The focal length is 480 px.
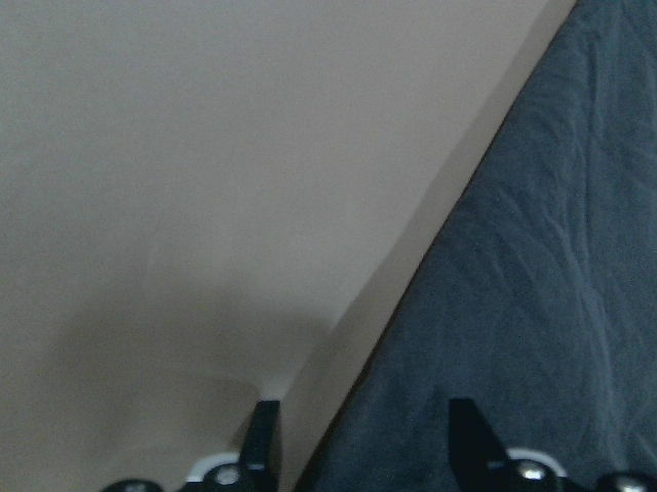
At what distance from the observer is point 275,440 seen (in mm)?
124

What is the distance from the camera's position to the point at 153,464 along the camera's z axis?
0.155 m

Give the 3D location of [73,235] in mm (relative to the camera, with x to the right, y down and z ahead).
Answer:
(-80, -4, 149)

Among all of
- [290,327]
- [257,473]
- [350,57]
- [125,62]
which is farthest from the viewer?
[350,57]

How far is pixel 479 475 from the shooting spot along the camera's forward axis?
111 mm

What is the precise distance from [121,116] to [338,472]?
5.83 inches

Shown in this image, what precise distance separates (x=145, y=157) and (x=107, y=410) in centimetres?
8.3

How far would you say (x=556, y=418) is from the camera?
0.220 metres

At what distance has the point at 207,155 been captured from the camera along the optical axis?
17.3 cm

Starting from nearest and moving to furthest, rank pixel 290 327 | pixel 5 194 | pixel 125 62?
pixel 5 194
pixel 125 62
pixel 290 327

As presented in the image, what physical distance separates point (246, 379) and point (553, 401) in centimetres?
14.5

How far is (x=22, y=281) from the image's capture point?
0.141 m

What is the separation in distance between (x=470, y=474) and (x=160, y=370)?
0.101m

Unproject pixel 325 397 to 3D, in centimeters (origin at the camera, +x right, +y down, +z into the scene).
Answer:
(-0.1, 6.0, 19.1)

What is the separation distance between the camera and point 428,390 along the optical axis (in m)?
0.200

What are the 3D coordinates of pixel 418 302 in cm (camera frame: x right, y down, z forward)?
(3.9, 2.4, 21.1)

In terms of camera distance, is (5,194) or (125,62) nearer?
(5,194)

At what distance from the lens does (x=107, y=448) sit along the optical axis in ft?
0.489

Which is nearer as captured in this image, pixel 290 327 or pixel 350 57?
pixel 290 327

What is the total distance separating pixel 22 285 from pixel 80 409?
0.042 meters

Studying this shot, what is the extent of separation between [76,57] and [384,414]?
168 mm

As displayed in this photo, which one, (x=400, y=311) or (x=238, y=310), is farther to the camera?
(x=400, y=311)

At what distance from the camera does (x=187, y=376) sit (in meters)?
0.163
